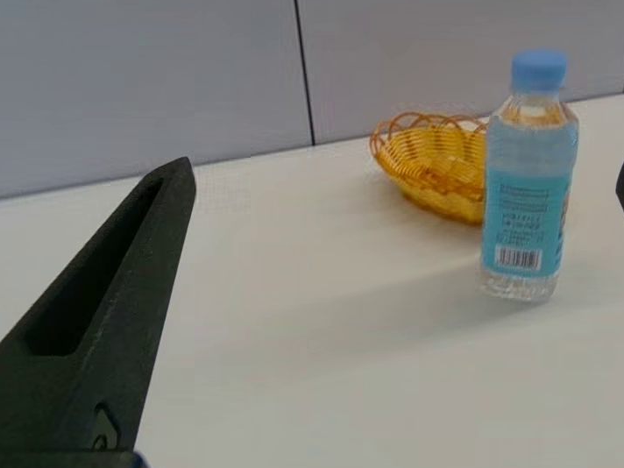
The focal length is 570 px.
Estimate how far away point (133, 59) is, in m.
0.554
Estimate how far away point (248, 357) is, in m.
0.383
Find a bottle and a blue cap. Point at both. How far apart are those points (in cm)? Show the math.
Bottle: at (532, 125), depth ~ 34.3 cm
Blue cap: at (535, 64), depth ~ 33.0 cm
Difference across the image ~ 3.4 cm
Depth difference = 34.3 - 33.0 = 1.3 cm
Total distance = sqrt(difference across the image**2 + depth difference**2) = sqrt(3.4**2 + 1.3**2) = 3.6 cm
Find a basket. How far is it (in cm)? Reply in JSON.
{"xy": [427, 145], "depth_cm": 57.0}
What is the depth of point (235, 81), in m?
0.593
